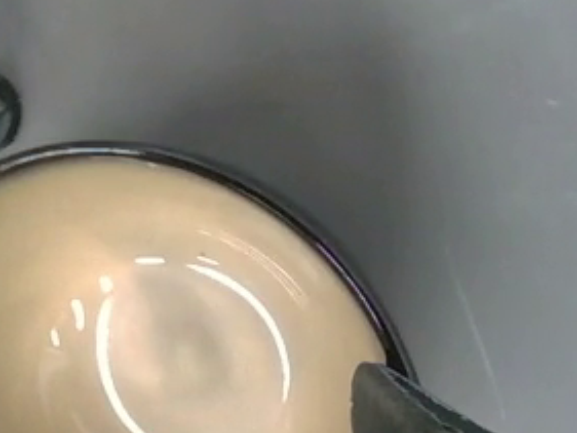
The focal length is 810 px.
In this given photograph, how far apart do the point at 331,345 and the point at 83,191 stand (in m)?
0.064

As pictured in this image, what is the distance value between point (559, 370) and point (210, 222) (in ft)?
0.305

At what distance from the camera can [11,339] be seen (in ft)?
0.601

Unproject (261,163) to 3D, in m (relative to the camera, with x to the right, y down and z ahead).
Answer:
(-0.007, -0.013, 0.209)

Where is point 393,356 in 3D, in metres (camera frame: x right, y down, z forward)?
(0.019, 0.026, 0.154)

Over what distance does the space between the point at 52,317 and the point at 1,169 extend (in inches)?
1.87

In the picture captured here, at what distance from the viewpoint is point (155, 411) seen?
198 mm

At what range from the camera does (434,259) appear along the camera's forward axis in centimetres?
20.4

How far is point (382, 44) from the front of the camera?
19.9cm

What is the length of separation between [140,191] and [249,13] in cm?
6.2

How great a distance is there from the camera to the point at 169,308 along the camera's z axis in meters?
0.194

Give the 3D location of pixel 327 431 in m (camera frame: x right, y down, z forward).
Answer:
(0.009, 0.049, 0.183)

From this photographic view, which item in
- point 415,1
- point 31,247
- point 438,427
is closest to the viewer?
point 438,427

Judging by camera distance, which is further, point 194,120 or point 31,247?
point 194,120

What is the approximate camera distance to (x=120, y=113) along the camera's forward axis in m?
0.214

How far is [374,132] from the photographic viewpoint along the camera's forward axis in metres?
0.202

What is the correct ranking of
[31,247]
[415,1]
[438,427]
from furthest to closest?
[415,1]
[31,247]
[438,427]

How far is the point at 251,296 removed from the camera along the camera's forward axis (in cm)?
19.0

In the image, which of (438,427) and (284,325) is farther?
(284,325)

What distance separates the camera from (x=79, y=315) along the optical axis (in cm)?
19.2

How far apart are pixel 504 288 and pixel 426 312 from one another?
19mm

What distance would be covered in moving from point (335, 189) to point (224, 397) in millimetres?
58
